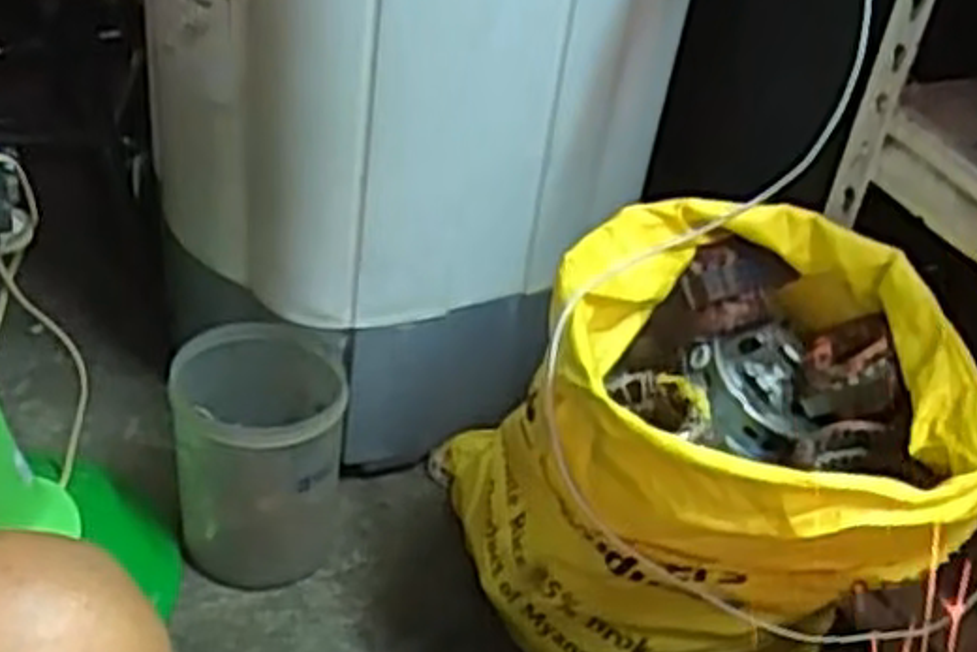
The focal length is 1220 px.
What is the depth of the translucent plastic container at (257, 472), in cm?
100.4
